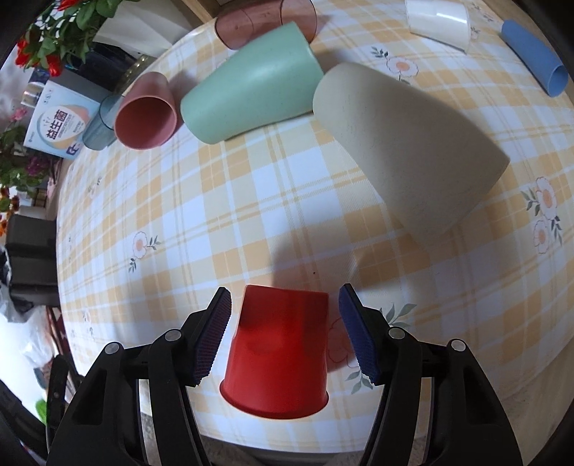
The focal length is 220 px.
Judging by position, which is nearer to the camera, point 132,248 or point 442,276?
point 442,276

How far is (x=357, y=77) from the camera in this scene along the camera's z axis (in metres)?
0.091

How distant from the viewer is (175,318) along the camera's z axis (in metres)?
0.182

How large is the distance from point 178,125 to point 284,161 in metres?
0.148

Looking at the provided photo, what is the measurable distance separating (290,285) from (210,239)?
76 mm

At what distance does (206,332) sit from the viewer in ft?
0.260

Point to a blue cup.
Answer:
[534,64]

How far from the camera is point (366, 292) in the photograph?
13.2 centimetres

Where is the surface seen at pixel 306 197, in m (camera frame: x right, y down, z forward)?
(0.016, -0.028, 0.151)

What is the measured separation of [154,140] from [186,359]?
243 mm

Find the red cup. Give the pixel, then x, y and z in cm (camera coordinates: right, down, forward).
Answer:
(280, 354), at (-0.1, 5.5, 9.5)

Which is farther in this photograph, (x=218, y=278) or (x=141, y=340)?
(x=141, y=340)

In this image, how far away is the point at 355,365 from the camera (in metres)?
0.128

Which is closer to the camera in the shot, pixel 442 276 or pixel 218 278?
pixel 442 276

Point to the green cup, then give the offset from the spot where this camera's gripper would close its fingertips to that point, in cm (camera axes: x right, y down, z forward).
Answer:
(250, 93), offset (-2.2, -12.9, -1.0)

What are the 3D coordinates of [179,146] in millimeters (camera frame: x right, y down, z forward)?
(-110, -97, 202)

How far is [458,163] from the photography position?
0.062 metres

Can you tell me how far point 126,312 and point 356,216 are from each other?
27.4 cm

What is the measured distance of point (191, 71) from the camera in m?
0.221

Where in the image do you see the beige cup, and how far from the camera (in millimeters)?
[405, 143], 77 millimeters

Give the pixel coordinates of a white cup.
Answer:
(439, 21)

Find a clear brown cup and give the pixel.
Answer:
(258, 21)

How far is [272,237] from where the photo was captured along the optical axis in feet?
0.513
